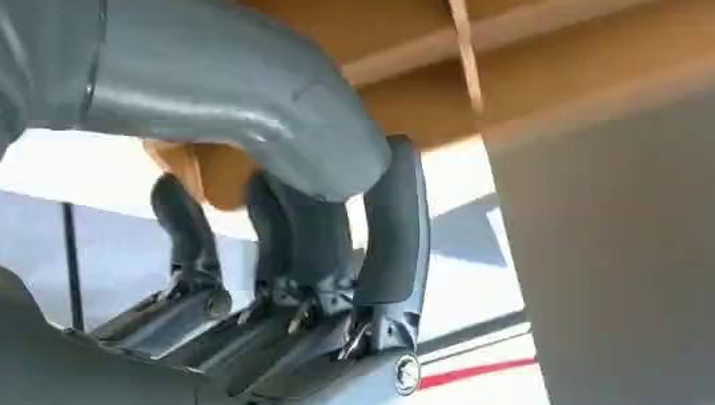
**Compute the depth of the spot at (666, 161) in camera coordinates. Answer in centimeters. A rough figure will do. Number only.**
27

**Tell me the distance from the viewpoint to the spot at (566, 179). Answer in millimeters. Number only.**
297

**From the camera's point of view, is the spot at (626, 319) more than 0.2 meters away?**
yes

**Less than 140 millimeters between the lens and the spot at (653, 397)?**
no

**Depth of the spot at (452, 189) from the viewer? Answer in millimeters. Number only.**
597

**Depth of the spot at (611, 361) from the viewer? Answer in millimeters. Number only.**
248

